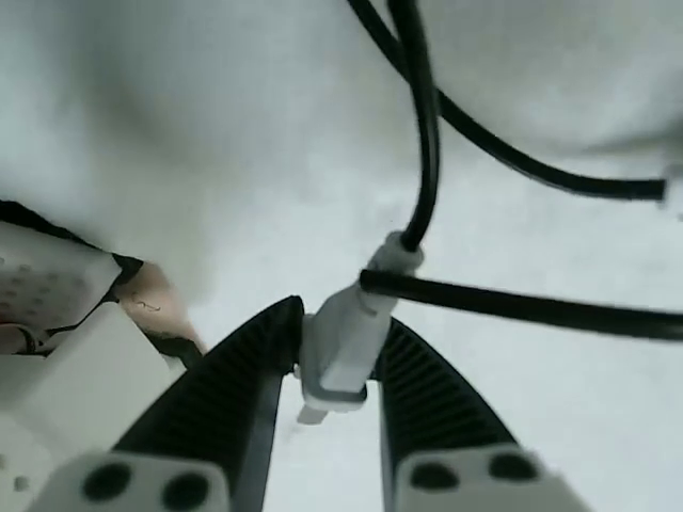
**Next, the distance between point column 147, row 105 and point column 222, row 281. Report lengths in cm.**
About 6.8 centimetres.

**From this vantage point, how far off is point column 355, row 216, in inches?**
Looks like 6.3 inches.

